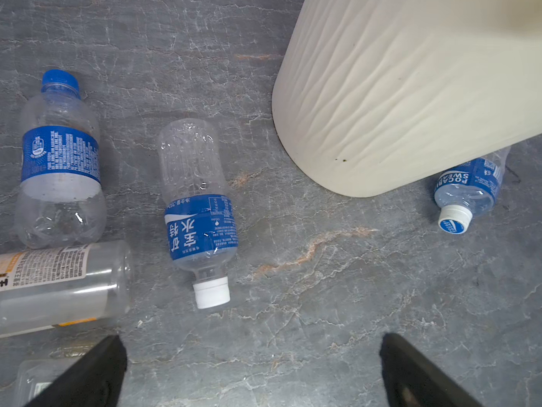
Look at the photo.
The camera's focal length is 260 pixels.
Prompt: Is the white-cap bottle located at 198,212 found to the left or right of the long bottle located at 9,292 in this wrist-cam image?
Response: right

Prompt: The blue-cap bottle located at 59,164 is the destination. Which way should the white-cap bottle located at 198,212 be pushed: left or right?
Response: left

Prompt: To reach the long bottle located at 9,292 in this image, which way should the blue-cap bottle located at 59,164 go vertically?
Response: down

Prompt: Considering only the image's vertical axis, to reach the white-cap bottle located at 198,212, which way does the long bottle located at 9,292 need to move?
Response: up

